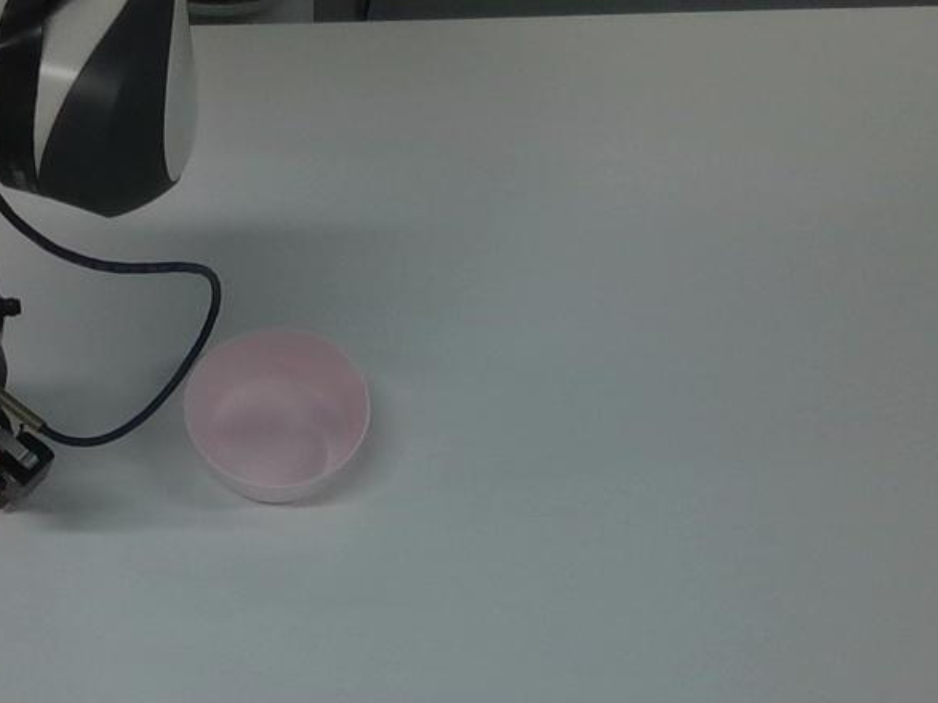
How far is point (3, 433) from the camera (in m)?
0.81
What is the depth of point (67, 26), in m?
0.65
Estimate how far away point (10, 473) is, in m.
0.81
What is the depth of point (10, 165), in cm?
67.1
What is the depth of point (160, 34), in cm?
65.2
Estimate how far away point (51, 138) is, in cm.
65.5
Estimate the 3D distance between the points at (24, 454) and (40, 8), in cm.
25.7
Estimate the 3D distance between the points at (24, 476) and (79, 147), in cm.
22.3
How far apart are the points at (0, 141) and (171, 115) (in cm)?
8.0
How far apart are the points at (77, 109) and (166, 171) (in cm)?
5.3
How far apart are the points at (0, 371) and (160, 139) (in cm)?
18.4
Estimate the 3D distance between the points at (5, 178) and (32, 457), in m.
0.18
